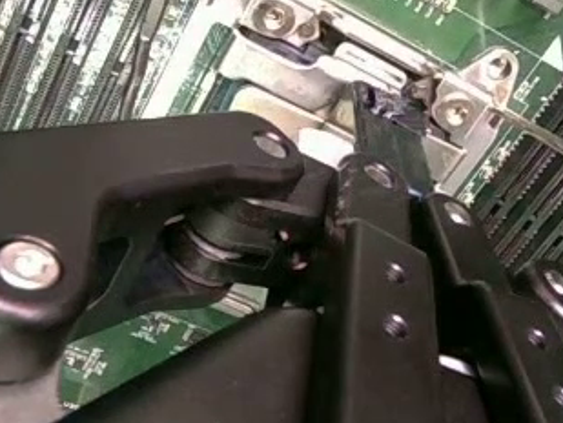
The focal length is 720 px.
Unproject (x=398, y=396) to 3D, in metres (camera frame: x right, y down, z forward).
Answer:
(0.012, 0.019, 0.073)

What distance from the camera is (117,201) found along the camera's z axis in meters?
0.087

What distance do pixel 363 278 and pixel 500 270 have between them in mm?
36

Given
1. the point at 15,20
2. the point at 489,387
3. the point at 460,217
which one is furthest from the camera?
the point at 15,20

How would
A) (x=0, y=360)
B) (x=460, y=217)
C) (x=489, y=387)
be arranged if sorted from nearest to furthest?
(x=0, y=360) → (x=489, y=387) → (x=460, y=217)

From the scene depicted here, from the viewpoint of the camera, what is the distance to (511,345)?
8.9 cm

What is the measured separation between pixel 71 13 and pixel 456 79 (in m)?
0.084

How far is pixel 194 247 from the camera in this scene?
10.7cm

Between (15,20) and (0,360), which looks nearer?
(0,360)

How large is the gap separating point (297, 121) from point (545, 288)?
0.215ft

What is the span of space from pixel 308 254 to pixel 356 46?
0.057 meters

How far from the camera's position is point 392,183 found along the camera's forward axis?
12.3 cm

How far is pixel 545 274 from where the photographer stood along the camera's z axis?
122 millimetres

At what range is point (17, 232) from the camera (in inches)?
2.90

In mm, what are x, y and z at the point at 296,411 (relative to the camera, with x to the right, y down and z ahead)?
(2, 20, 75)

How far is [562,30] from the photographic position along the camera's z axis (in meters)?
0.155

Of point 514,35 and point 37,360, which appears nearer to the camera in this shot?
point 37,360

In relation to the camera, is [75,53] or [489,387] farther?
[75,53]

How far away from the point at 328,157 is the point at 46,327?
0.077 metres

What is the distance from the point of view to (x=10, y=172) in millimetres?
80

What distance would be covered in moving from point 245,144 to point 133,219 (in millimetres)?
23

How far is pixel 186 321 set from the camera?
200 mm

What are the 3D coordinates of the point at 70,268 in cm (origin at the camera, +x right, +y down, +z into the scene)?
(-2.1, 0.6, 7.3)
